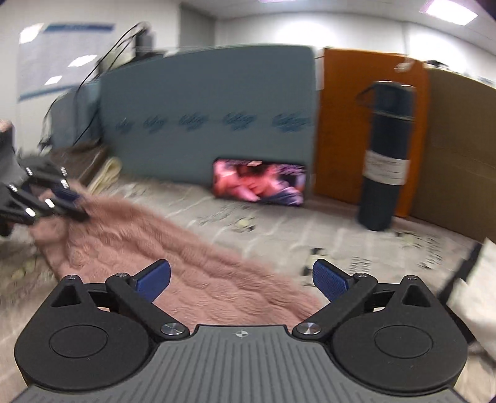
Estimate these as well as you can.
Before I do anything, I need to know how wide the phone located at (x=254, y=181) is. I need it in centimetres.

The phone located at (x=254, y=181): about 7.1 centimeters.

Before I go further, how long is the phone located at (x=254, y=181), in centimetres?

That's around 16.0 centimeters.

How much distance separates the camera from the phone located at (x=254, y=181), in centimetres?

Around 39.2 centimeters.

